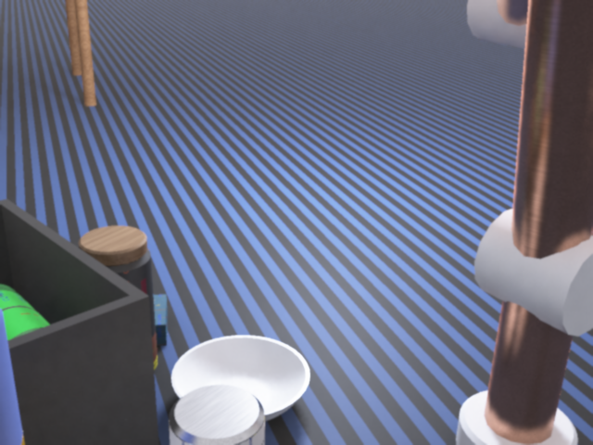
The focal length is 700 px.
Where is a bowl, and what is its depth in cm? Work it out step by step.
Location: (246, 370)
Edges: (181, 357), (304, 389)
Apparent span = √((304 − 181)² + (389 − 357)²) = 127 px
Real span ≈ 12.9 cm
Distance from the camera = focal length × real span / apparent span = 700 × 12.9 / 127 = 71.1 cm
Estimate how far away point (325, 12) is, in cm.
361.2
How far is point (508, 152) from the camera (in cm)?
145.5
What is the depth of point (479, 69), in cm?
228.0
